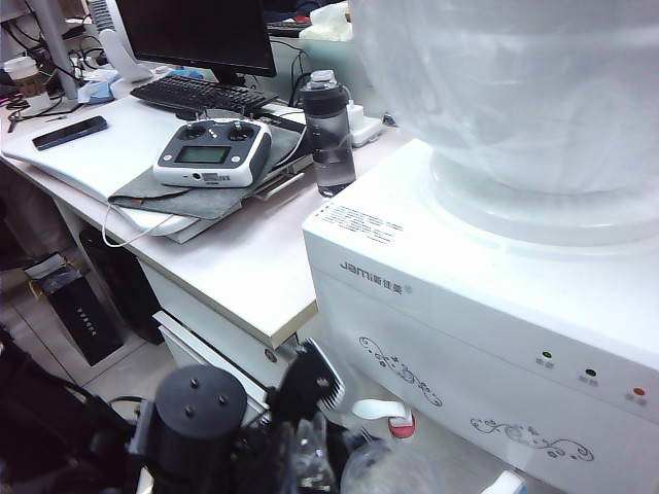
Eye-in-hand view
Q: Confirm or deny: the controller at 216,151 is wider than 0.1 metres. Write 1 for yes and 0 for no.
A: 1
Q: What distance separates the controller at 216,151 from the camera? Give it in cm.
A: 76.0
